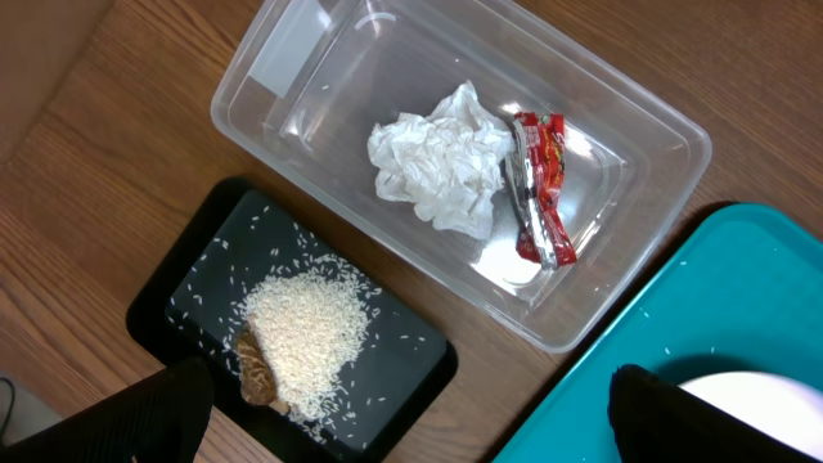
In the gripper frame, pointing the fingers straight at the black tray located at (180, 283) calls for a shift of 23.5 cm left and 15.8 cm down.
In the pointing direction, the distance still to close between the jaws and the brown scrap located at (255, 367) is 23.1 cm.
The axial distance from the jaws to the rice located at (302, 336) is 25.1 cm.
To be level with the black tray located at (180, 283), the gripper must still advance 28.2 cm.
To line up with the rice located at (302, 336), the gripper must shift left.
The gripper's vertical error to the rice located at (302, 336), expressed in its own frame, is 19.9 cm down.
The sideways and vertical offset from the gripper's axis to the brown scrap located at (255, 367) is 15.3 cm left and 22.0 cm down.
